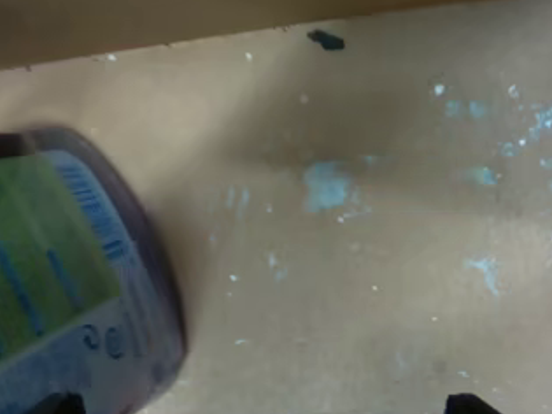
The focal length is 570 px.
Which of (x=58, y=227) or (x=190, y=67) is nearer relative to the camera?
(x=58, y=227)

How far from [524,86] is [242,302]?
0.091 m

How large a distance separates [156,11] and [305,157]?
0.053m

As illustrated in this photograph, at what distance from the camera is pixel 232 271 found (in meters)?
0.158

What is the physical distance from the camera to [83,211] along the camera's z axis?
14.2 centimetres

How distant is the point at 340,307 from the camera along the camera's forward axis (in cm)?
15.4

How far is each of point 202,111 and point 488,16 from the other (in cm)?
7.6

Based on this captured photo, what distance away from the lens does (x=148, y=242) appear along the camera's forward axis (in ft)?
0.526

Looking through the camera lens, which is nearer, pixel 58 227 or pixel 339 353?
pixel 58 227

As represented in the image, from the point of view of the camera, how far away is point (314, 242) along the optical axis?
154 millimetres

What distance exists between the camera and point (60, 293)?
0.123 metres

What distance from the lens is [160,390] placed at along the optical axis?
6.38 inches

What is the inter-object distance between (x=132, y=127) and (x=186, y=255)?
3.9 cm

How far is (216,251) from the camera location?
158mm

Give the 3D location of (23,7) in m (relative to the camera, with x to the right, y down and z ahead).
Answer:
(-0.051, -0.040, 0.114)

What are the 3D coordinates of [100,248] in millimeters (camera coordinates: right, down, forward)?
(-44, 10, 141)

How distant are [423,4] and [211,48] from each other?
55 mm

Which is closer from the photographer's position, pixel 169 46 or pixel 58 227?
pixel 58 227

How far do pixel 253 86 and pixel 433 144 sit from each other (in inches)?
1.93

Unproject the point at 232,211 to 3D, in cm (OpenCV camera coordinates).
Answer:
(-1.2, 0.1, 15.6)

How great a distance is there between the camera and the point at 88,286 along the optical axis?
13.1 centimetres
